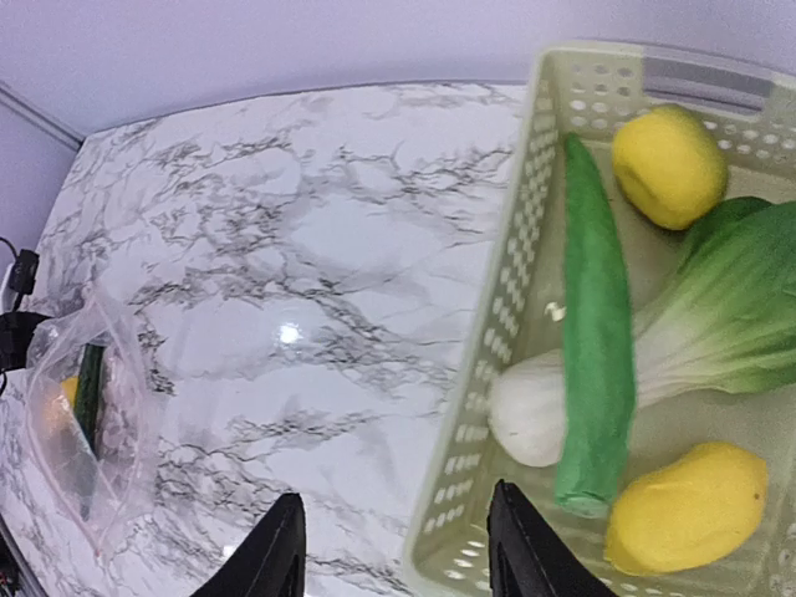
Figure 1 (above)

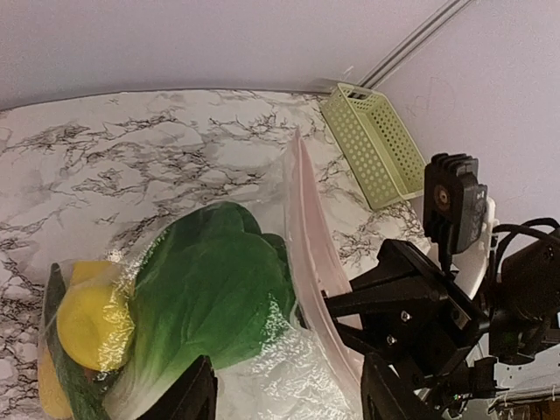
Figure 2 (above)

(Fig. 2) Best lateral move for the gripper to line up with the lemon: left.
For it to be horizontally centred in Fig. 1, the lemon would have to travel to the left.
